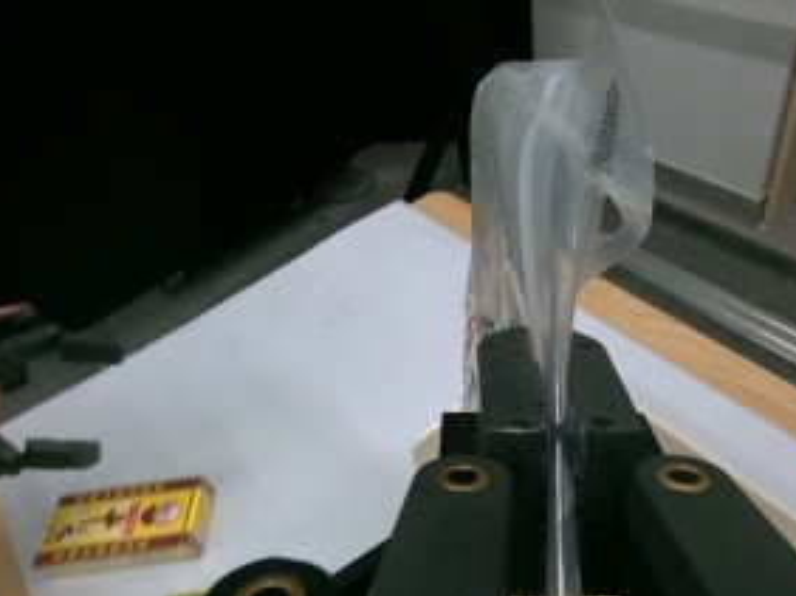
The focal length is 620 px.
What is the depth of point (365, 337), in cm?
60.4
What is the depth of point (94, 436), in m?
0.560
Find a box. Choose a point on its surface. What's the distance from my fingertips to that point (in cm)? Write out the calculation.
Where the fingertips would meet: pixel (529, 374), depth ≈ 11.2 cm
Box: pixel (125, 521), depth ≈ 46.8 cm
Forward = object depth - fingertip depth = 46.8 - 11.2 = 35.6 cm
Right of the fingertips ≈ -28.2 cm
Down from the fingertips ≈ 13.4 cm
Total distance = √(forward² + right² + down²) = √(35.6² + (-28.2)² + 13.4²) = 47.4 cm
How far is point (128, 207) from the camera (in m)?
1.362
